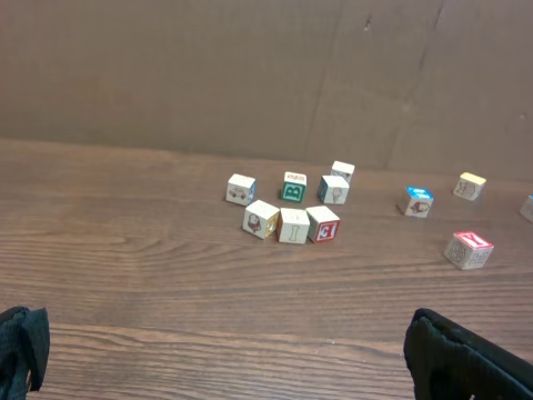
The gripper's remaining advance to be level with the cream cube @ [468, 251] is 25.6 cm.
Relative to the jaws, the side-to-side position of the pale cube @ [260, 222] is 5.2 cm right.
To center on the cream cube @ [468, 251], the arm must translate right.
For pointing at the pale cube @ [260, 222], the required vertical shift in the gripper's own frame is down.
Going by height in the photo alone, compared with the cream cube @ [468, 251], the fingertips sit lower.
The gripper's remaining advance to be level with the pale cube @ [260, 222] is 28.4 cm.
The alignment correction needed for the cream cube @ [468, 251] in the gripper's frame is 27.7 cm right and 14.8 cm down.
